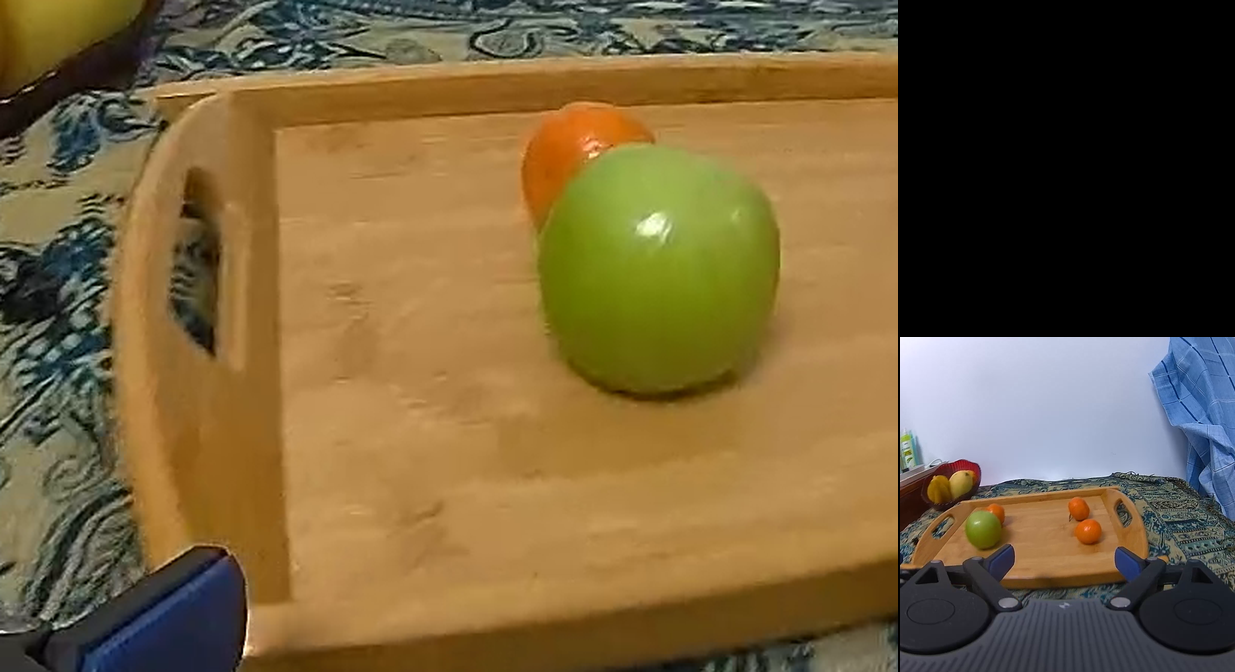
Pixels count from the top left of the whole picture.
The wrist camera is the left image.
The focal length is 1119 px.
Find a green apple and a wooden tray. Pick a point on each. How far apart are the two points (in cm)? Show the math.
Green apple: pixel (659, 267), depth ≈ 25.4 cm
Wooden tray: pixel (465, 480), depth ≈ 24.7 cm
Difference in the image plane ≈ 6.5 cm
Depth difference = 25.4 - 24.7 = 0.7 cm
Distance = √(difference in the image plane² + depth difference²) = √(6.5² + 0.7²) = 6.5 cm
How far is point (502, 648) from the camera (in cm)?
19.5
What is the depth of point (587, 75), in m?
0.416
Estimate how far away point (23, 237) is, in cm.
32.7
